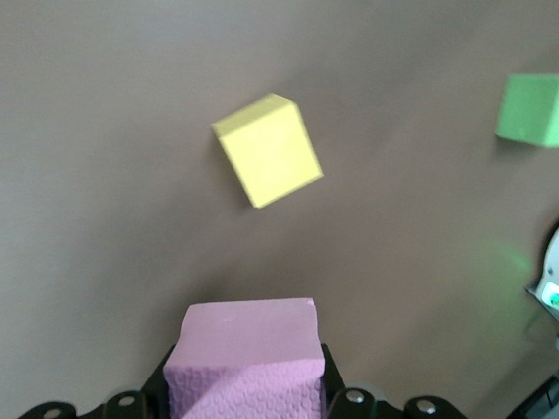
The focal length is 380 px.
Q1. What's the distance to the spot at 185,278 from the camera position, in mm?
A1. 374

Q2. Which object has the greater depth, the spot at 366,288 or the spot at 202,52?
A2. spot at 366,288

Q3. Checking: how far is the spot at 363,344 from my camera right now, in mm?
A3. 466

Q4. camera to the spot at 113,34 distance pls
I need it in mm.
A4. 287

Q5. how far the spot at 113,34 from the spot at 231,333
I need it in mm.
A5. 251

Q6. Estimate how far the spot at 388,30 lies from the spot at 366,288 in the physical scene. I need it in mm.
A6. 265

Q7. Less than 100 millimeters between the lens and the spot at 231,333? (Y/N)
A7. N

